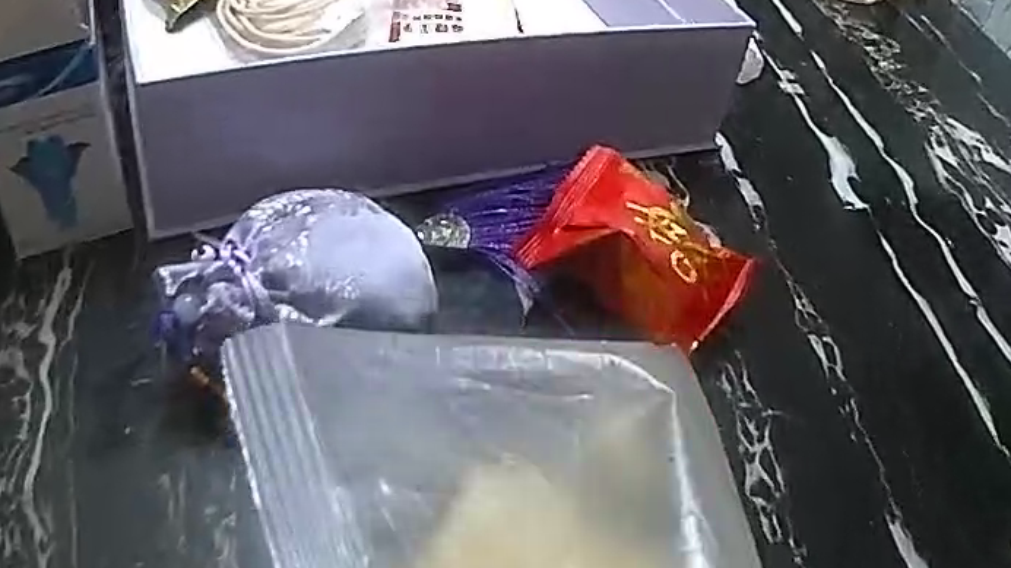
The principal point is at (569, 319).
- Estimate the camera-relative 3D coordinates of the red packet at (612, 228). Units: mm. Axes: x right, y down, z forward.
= [12, -29, 258]
